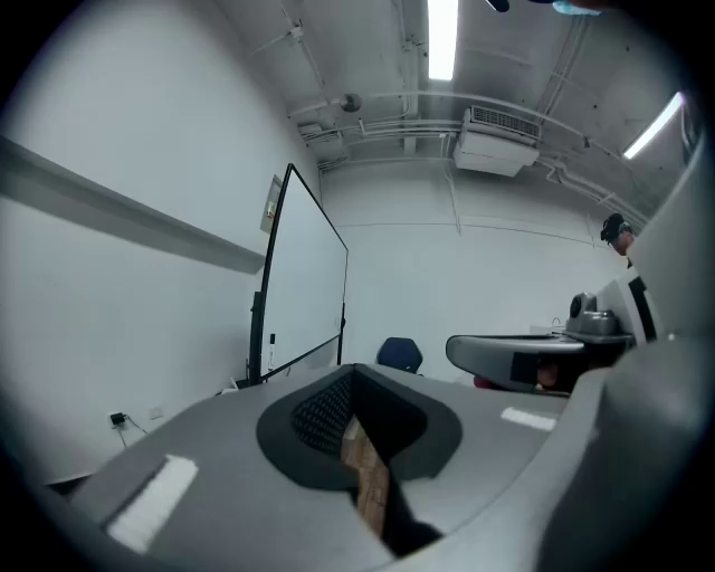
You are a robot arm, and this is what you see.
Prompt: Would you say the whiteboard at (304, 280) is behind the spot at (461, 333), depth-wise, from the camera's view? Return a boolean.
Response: false

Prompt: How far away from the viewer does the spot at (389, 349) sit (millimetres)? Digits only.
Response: 1609

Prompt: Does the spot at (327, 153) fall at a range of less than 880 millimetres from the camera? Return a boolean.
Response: false

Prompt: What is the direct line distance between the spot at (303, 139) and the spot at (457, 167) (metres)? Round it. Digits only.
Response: 1.97

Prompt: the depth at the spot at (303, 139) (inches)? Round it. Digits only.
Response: 64

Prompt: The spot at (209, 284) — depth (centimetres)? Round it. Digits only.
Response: 91

